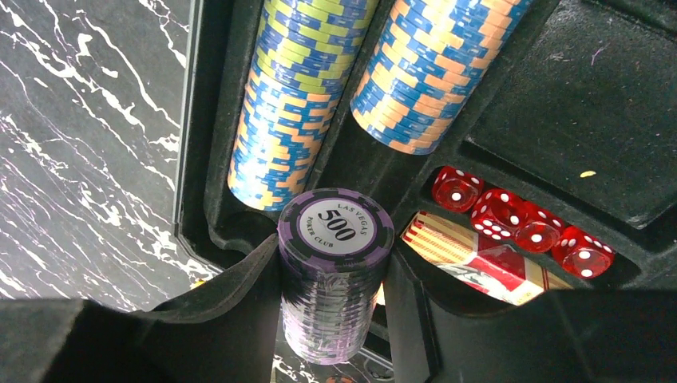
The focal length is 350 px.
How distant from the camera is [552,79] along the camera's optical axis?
0.135 meters

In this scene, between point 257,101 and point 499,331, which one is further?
point 257,101

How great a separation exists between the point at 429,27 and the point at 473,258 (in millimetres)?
105

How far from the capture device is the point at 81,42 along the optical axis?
8.21 inches

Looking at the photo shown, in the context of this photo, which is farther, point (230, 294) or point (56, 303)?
point (230, 294)

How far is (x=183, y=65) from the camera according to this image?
19.5cm

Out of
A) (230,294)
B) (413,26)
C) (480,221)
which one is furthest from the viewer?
(480,221)

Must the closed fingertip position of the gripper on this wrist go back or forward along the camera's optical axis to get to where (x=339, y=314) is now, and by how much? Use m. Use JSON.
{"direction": "back", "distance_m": 0.026}

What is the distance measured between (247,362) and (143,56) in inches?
7.55

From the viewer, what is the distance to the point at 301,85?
0.129 m

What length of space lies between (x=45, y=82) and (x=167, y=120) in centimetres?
9.9

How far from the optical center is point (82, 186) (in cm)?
29.1

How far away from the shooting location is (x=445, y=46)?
4.16 inches

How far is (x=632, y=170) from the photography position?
0.144 metres

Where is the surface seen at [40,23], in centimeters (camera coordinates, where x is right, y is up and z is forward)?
(-18.4, 10.5, 21.1)

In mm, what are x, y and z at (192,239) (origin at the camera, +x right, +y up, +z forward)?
(-86, -26, 202)

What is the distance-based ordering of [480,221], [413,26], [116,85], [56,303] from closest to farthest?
[56,303]
[413,26]
[480,221]
[116,85]

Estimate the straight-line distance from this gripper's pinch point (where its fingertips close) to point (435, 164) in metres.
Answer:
0.059

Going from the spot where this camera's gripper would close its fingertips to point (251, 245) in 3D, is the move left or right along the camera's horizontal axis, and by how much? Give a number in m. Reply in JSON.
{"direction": "left", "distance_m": 0.045}

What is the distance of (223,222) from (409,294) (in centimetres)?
14.8

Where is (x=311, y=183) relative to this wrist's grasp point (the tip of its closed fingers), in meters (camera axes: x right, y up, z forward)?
(-0.006, 0.023, 0.027)

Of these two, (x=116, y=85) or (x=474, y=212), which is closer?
(x=474, y=212)

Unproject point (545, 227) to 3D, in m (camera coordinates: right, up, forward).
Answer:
(0.091, -0.014, 0.152)

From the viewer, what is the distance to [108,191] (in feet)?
0.927

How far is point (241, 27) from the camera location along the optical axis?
135mm

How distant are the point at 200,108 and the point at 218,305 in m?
0.104

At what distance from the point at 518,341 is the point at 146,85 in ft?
0.771
